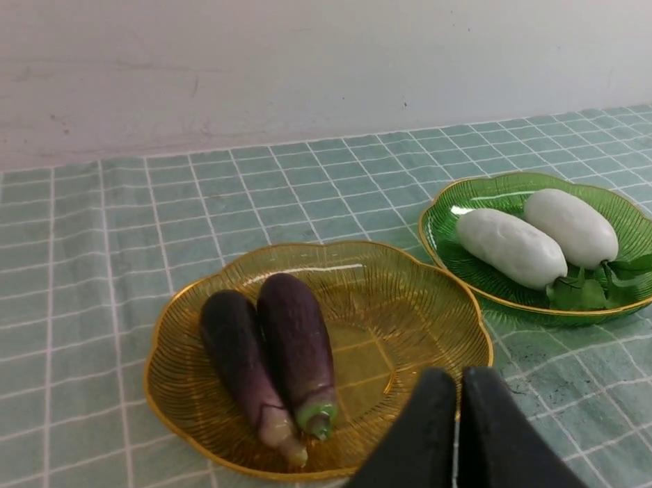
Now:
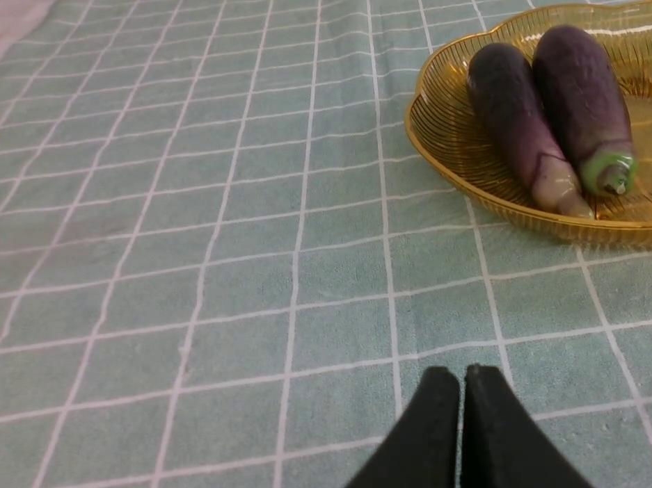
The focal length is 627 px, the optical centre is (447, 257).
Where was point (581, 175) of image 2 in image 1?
[295, 419]
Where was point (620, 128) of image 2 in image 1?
[324, 376]
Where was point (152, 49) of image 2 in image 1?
out of view
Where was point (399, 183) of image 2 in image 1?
[142, 429]
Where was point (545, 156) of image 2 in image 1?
[266, 407]
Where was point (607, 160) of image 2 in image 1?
[313, 410]
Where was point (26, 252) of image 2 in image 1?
out of view
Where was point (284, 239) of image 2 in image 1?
out of view
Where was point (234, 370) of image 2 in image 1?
out of view
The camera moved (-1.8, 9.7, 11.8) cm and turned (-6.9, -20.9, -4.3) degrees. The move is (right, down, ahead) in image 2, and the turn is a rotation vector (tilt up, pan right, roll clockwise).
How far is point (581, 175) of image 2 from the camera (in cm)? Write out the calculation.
In image 1: (295, 419)
Lens distortion: small
Corrected for the turn = (295, 419) rotated by (6.9, 20.9, 4.3) degrees = (519, 334)
Parallax in y = 334 − 175 = 159 px
Pixels from centre = 334 − 257 = 77 px
Depth = (focal length × move down − pixels from centre × move ahead) ÷ parallax = (627 × 9.7 − 77 × 11.8) ÷ 159 = (6081.9 − 908.6) ÷ 159 = 5173.3 ÷ 159 = 32.5 cm
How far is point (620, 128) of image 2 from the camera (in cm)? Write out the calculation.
In image 1: (324, 376)
Lens distortion: small
Corrected for the turn = (324, 376) rotated by (6.9, 20.9, 4.3) degrees = (550, 297)
Parallax in y = 297 − 128 = 169 px
Pixels from centre = 297 − 257 = 40 px
Depth = (focal length × move down − pixels from centre × move ahead) ÷ parallax = (627 × 9.7 − 40 × 11.8) ÷ 169 = (6081.9 − 472) ÷ 169 = 5609.9 ÷ 169 = 33.2 cm
